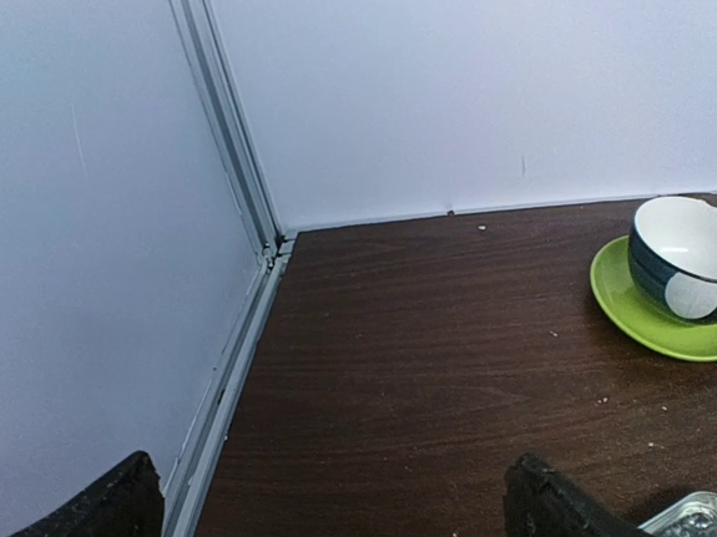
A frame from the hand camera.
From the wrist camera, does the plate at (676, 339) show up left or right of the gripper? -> Pretty sure it's right.
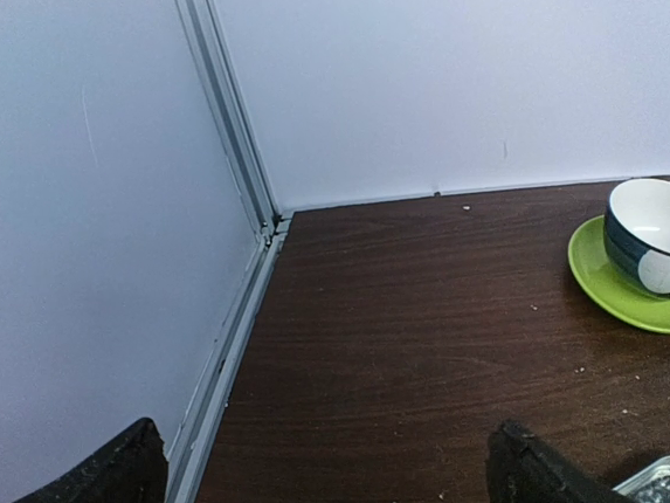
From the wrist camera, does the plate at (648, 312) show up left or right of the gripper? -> Pretty sure it's right.
